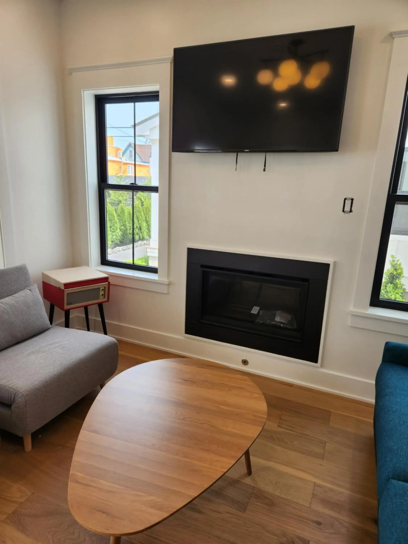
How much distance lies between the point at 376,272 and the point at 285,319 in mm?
711

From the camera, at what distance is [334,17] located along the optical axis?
1.99 m

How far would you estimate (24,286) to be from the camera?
229 cm

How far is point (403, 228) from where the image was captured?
2.16 meters

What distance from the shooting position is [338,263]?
2258mm

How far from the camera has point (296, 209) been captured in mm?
2307

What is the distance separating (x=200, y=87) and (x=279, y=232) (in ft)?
3.71

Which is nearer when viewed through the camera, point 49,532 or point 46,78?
point 49,532

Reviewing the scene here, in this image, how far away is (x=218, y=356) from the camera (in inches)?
108

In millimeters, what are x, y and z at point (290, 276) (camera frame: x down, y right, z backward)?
(33, 617, -2395)

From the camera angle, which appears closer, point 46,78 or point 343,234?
point 343,234

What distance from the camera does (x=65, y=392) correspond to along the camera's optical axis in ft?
6.29

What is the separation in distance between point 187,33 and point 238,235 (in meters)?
1.44

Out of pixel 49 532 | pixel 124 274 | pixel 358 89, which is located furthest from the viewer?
pixel 124 274

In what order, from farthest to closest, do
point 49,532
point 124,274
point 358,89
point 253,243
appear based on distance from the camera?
point 124,274
point 253,243
point 358,89
point 49,532

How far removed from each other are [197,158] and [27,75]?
4.64 ft

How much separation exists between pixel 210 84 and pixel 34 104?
4.58 feet

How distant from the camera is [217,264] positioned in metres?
2.61

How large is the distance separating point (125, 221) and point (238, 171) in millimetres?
1163

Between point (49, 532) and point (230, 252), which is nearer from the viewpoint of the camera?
point (49, 532)

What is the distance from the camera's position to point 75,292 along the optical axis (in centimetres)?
256

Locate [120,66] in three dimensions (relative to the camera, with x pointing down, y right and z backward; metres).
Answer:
(-1.57, -0.63, -2.58)

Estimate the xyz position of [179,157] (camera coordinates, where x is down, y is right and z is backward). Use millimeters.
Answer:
(-871, -184, -2564)
